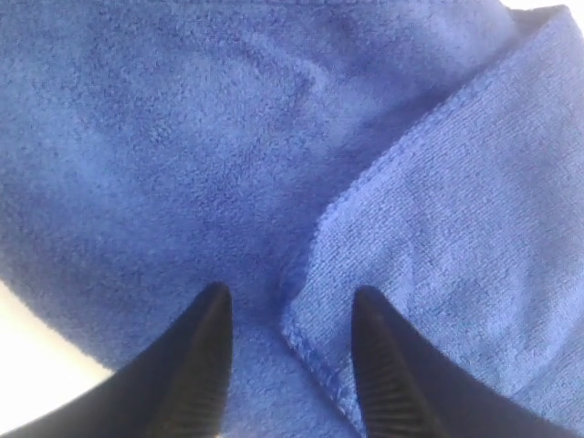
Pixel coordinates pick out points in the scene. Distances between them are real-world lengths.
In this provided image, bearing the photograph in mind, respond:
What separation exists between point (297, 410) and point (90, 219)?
85 millimetres

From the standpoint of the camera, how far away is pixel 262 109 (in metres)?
0.140

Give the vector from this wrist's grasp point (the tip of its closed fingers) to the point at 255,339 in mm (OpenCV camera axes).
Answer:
(-10, 11, 17)

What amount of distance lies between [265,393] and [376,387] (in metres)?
0.057

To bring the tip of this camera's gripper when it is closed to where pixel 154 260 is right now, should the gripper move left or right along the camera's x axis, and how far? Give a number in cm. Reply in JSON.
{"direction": "left", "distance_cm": 4.0}

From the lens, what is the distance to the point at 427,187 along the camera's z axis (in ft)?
0.483

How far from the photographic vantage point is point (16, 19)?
0.129 metres

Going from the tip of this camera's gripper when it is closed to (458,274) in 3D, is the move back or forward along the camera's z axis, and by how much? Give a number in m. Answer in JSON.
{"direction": "forward", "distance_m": 0.030}

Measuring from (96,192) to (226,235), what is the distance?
4.0 centimetres

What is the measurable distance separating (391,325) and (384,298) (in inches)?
0.44

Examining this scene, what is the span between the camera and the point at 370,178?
0.139 meters

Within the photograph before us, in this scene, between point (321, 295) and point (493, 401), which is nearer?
point (493, 401)

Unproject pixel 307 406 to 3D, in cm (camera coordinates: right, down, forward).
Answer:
(0.5, 6.4, 14.1)

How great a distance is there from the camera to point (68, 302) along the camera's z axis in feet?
0.429

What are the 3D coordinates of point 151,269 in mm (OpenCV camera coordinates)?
(-41, 20, 134)

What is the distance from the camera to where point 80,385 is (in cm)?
13.3

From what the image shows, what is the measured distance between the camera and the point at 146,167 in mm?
134

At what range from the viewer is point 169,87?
5.33 inches

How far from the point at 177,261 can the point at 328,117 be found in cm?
6.5

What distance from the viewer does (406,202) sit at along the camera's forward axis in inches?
5.75

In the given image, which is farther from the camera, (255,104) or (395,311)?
(255,104)

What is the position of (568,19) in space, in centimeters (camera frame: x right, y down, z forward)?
(9.5, -6.2, 15.5)

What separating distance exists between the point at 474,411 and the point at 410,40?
0.113 m

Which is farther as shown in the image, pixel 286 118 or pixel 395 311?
pixel 286 118

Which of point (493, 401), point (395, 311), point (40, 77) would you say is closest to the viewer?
point (493, 401)

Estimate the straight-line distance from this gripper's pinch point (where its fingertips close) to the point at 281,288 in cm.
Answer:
1.5

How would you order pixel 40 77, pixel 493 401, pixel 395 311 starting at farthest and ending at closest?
pixel 40 77, pixel 395 311, pixel 493 401
